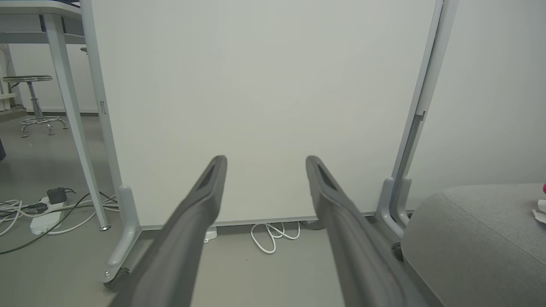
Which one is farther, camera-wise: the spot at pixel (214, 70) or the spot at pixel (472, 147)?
The spot at pixel (472, 147).
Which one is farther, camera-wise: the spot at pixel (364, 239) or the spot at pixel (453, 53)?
The spot at pixel (453, 53).
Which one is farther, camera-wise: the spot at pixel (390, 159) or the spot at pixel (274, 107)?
The spot at pixel (390, 159).
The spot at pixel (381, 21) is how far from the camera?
60.7 cm.
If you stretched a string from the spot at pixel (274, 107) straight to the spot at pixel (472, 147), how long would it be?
84.6 cm.
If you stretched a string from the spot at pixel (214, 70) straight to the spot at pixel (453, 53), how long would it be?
78.1 cm.
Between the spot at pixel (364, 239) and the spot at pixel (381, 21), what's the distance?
73.9 cm.
